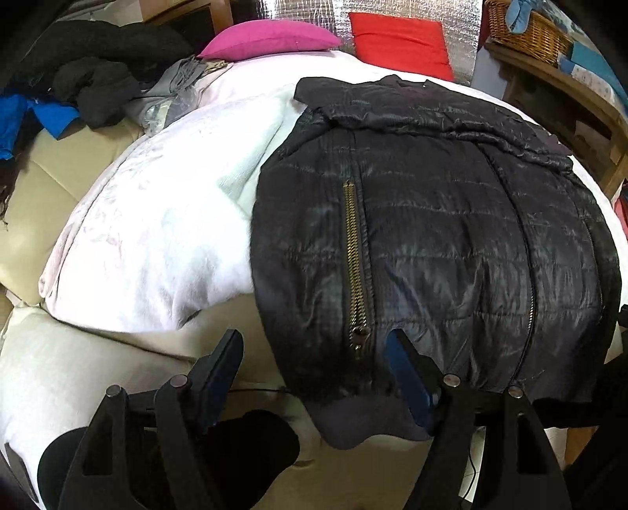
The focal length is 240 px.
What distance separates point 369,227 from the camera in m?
0.193

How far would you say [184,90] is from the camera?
45.8 cm

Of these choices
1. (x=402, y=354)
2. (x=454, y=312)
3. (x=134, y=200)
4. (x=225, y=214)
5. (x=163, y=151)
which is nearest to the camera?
(x=402, y=354)

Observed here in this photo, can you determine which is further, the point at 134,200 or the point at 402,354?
the point at 134,200

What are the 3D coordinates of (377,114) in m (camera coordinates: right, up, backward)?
(0.084, 0.197, -0.251)

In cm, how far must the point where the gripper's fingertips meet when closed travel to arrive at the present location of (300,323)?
5.2

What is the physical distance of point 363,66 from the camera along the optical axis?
0.549 meters

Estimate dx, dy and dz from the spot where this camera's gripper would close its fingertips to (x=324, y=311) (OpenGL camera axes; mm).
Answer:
(10, 4, -48)

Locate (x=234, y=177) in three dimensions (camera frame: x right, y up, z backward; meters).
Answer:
(-0.083, 0.100, -0.238)

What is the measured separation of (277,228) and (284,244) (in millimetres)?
15

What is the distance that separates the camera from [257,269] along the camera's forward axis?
0.187 m

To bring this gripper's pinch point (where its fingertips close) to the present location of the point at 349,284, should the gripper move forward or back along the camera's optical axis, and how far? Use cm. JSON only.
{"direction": "forward", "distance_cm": 4.8}

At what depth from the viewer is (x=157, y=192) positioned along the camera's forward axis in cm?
28.4

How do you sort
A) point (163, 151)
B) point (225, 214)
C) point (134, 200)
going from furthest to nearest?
point (163, 151) → point (134, 200) → point (225, 214)

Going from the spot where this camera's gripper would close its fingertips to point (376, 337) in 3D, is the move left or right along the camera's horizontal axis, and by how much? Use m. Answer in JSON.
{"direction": "right", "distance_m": 0.047}

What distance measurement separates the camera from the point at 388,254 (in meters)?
0.184

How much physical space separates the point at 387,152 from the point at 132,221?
34.1 centimetres

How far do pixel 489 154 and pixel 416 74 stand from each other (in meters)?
0.606

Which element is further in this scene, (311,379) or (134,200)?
(134,200)

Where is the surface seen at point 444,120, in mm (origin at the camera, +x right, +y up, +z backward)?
(174, 196, -236)

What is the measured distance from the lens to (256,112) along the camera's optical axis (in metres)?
0.367

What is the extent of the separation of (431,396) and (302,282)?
133mm

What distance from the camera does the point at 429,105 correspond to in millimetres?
237

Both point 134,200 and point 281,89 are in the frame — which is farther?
point 281,89

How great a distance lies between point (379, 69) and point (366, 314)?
81.6 cm

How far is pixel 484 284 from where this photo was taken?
0.538 ft

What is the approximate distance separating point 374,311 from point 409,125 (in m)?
0.240
